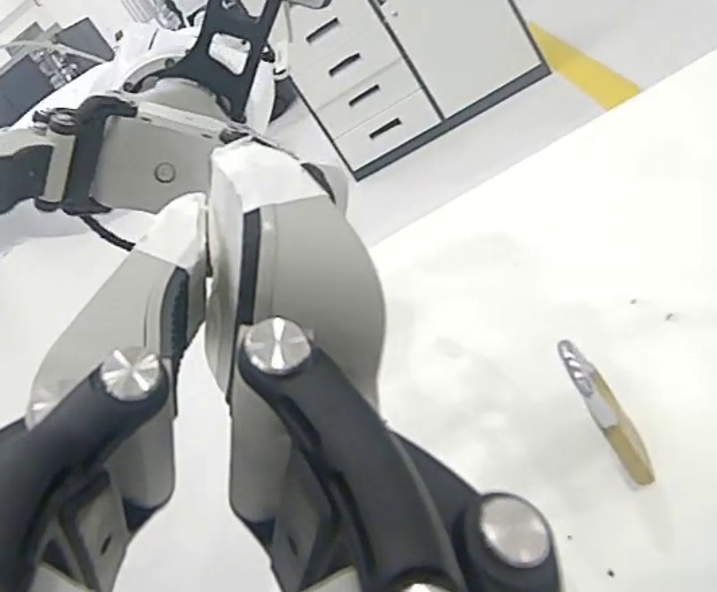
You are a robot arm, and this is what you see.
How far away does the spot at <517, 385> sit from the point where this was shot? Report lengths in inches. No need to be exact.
16 inches.
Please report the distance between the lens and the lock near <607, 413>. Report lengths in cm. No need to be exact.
31 centimeters.
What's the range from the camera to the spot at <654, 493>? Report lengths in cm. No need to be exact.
32 centimeters.
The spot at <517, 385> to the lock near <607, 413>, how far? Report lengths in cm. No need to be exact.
9 centimeters.
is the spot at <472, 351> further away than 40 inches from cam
No.
